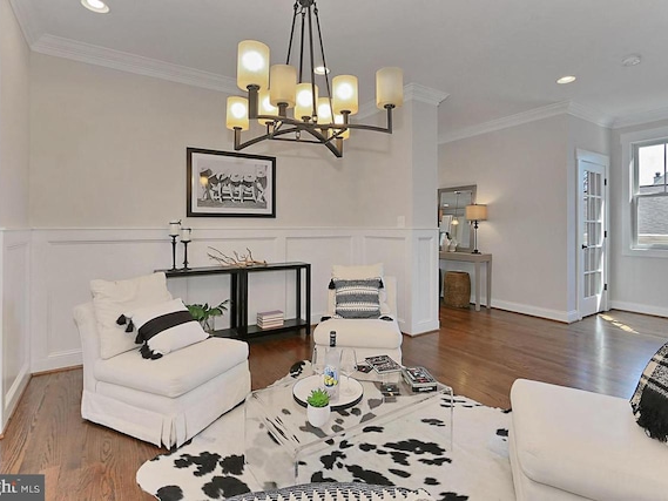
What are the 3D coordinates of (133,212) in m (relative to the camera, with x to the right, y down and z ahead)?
(-1.84, -0.34, 3.57)

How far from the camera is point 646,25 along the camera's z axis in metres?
2.89

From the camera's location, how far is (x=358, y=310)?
3316mm

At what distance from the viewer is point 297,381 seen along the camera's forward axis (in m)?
2.11

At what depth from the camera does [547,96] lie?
4.48m

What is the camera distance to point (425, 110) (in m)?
4.25

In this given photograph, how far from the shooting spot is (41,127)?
3145 millimetres

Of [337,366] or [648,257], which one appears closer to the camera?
[337,366]

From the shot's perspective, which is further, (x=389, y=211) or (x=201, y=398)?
(x=389, y=211)

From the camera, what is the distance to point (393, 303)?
11.6 ft

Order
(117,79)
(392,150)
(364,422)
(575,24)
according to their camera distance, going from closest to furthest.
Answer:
(364,422)
(575,24)
(117,79)
(392,150)

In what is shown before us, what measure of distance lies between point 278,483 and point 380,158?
3.66 metres

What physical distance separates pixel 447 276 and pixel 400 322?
1.89 metres

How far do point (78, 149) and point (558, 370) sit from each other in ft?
14.6

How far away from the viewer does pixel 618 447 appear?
4.54 feet

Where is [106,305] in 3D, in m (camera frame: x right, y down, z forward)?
(-1.41, 0.34, 2.41)

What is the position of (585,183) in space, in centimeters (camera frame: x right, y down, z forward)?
(328, -87, 500)

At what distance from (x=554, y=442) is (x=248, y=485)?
1.32m

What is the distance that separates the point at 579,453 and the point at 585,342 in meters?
3.19

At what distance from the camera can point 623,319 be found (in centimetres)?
493

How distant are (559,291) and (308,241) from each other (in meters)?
3.25

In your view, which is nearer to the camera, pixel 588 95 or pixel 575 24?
pixel 575 24

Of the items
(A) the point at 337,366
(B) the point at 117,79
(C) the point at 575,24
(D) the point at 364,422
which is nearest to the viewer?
(D) the point at 364,422
